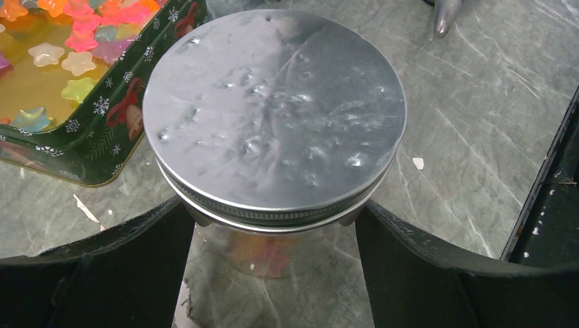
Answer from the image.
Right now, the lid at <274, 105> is 0.069 m from the gripper tips.
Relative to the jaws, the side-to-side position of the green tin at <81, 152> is 0.101 m to the left.
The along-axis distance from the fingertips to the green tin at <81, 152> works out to 0.018 m.
